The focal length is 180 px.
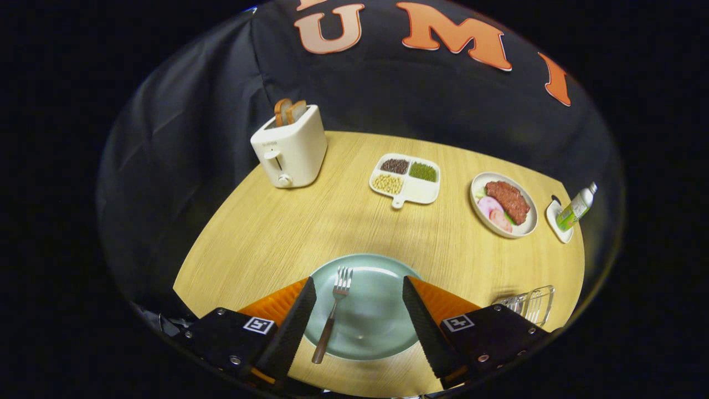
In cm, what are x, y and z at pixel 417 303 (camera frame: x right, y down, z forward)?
(3.8, 7.2, 9.7)

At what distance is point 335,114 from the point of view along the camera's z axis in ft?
2.39

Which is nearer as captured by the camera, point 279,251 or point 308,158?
point 279,251

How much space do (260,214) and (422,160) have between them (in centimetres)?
47.6

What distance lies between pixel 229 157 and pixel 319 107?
567mm

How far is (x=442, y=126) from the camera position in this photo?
0.56 meters

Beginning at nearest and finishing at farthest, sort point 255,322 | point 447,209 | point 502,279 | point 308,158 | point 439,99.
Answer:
1. point 255,322
2. point 502,279
3. point 447,209
4. point 308,158
5. point 439,99

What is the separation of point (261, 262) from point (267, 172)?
9.75 inches

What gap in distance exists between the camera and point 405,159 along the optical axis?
0.51 meters

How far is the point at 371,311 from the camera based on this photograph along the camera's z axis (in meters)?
0.24

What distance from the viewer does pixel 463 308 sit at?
0.256 feet

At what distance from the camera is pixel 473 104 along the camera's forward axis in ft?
1.39

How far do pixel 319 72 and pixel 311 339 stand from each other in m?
0.94

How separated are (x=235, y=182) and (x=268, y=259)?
84.3cm

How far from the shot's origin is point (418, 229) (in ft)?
1.14

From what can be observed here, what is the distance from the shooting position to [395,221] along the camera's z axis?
1.207 feet

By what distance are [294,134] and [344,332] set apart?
43.0 centimetres

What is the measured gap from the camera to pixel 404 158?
513 mm

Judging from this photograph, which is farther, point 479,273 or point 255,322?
point 479,273

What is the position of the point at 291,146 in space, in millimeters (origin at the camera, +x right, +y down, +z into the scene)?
(-145, -147, 352)

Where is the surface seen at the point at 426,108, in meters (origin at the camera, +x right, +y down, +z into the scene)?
(0.245, -0.403, 0.530)

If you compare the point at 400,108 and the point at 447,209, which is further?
the point at 400,108

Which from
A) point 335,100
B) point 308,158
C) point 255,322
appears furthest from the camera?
point 335,100
